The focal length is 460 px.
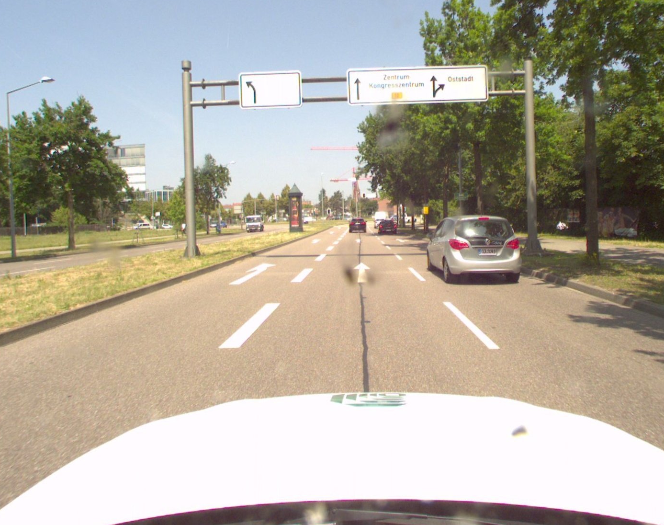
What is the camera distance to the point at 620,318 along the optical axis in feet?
21.8

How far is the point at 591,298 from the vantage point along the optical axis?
8222 millimetres

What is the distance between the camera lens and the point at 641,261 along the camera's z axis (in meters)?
12.4

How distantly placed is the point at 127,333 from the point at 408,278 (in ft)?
22.7

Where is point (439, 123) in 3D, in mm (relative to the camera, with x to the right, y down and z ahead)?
(4558, -5726, 18653)

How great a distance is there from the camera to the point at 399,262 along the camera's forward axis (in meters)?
15.8

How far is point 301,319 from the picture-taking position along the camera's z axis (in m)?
7.25

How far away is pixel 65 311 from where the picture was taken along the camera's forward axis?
761 cm

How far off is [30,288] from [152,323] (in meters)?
4.85

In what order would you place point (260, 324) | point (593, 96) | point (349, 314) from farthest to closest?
point (593, 96)
point (349, 314)
point (260, 324)

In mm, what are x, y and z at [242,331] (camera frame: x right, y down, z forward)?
(-1176, 906, 6529)

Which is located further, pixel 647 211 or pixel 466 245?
pixel 647 211

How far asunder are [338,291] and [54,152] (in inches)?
1257

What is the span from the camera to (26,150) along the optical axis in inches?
1159

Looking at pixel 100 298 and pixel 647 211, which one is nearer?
pixel 100 298

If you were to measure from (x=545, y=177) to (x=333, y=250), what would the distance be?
1394 centimetres

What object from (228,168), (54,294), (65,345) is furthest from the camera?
(228,168)

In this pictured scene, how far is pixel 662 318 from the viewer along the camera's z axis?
656cm

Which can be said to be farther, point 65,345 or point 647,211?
point 647,211

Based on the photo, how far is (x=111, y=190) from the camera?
36.2 metres

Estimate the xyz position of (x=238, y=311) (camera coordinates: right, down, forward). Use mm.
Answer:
(-1527, 786, 7975)

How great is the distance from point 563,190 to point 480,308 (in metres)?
22.2

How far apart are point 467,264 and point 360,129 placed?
1376 inches
